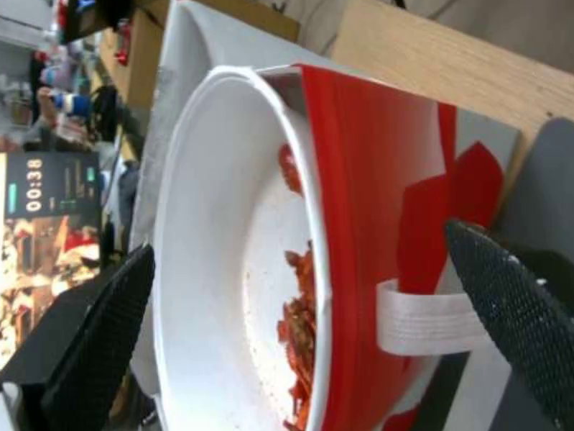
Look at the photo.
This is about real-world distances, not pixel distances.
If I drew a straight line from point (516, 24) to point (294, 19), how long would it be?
105.4 centimeters.
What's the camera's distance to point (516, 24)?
104.7 centimeters.
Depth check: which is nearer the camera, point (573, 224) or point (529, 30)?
Point (573, 224).
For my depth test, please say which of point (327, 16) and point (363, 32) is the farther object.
Point (327, 16).
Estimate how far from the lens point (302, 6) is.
179.1 centimeters.
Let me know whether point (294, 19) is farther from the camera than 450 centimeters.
No.
